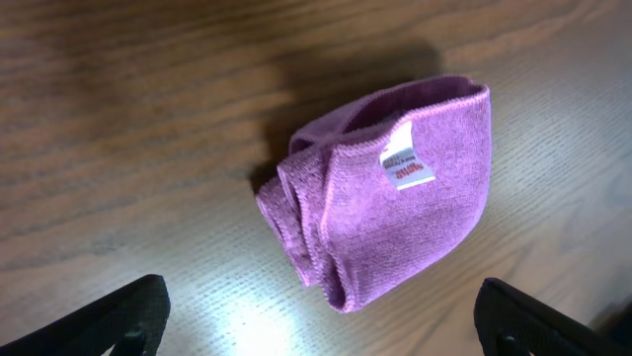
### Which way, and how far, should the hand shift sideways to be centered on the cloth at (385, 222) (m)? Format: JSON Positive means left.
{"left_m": -0.041}

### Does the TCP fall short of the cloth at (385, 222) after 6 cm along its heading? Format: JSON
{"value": true}

